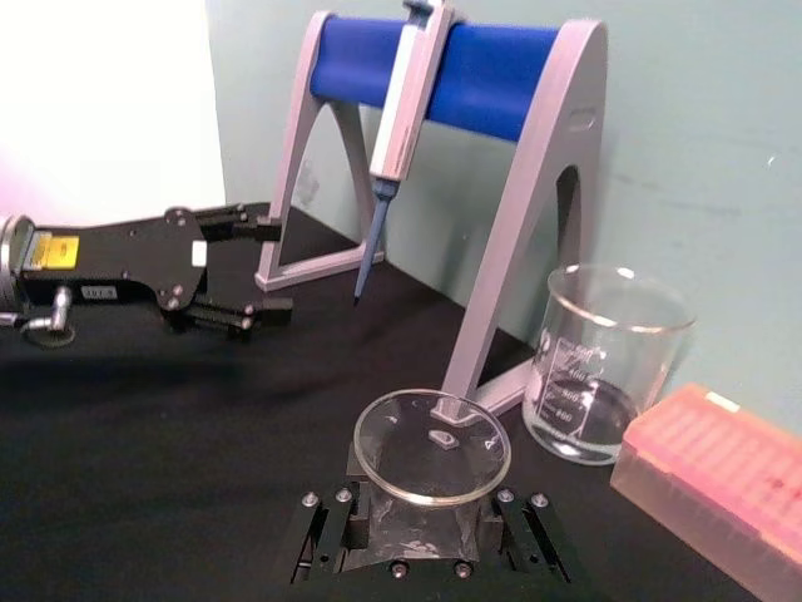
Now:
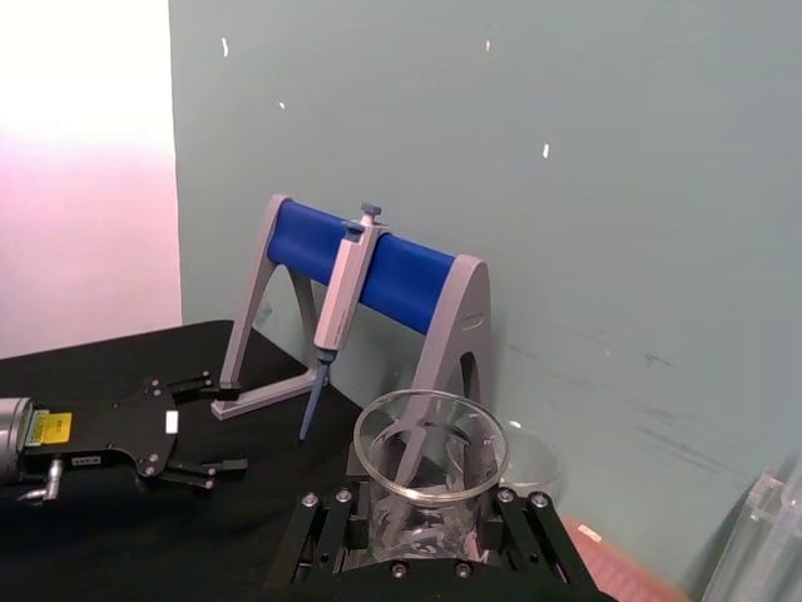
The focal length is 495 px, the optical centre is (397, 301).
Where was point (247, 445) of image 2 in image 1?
[295, 315]
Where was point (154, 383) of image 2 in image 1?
[178, 212]
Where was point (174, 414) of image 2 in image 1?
[202, 245]
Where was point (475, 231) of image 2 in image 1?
hidden
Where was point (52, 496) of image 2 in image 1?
[58, 325]
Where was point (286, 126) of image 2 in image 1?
out of view
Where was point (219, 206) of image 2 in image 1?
[256, 71]
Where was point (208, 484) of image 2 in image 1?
[245, 323]
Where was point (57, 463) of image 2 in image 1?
[63, 291]
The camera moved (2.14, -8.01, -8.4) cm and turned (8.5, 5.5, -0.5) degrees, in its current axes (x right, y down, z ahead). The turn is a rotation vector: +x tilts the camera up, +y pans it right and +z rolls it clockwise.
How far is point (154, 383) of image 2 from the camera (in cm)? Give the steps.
In image 1: (178, 212)
Lens distortion: small
With the camera's turn undone = (178, 212) rotated by (-8.5, -5.5, 0.5) degrees = (123, 282)
Parallax in y = 282 - 383 = -101 px
Pixels from centre = 282 - 301 = -19 px
Depth = (focal length · move down - pixels from centre · move ahead) / parallax = (495 · (-8.01) - (-19) · (-8.4)) / (-101) = (-3964.95 - 159.6) / (-101) = -4124.55 / (-101) = 40.8 cm
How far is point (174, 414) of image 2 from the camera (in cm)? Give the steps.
In image 1: (202, 245)
Lens distortion: small
With the camera's turn undone = (202, 245) rotated by (-8.5, -5.5, 0.5) degrees = (146, 316)
Parallax in y = 316 - 414 = -98 px
Pixels from centre = 316 - 301 = 15 px
Depth = (focal length · move down - pixels from centre · move ahead) / parallax = (495 · (-8.01) - 15 · (-8.4)) / (-98) = (-3964.95 - (-126)) / (-98) = -3838.95 / (-98) = 39.2 cm
